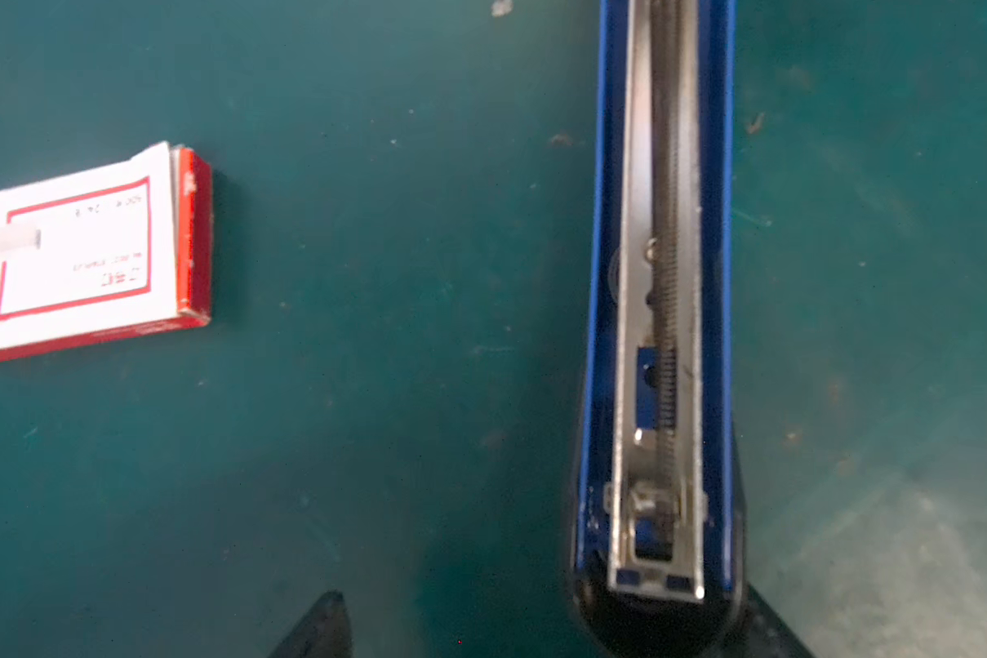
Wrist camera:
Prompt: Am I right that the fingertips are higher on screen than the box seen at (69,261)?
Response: no

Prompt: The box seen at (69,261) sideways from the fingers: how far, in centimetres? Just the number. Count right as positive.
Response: -10.4

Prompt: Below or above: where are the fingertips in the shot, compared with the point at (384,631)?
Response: above

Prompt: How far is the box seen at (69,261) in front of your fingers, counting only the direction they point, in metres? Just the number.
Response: 0.054

